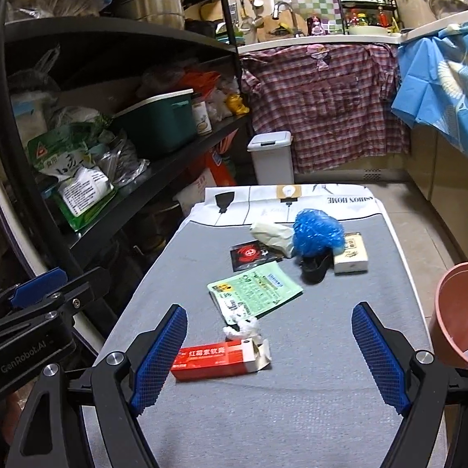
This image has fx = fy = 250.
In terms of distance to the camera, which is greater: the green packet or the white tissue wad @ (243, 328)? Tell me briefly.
The green packet is further.
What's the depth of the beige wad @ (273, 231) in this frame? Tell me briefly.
Somewhere near 43.5 cm.
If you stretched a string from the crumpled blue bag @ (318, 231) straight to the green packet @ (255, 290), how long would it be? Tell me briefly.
I get 13.2 cm.
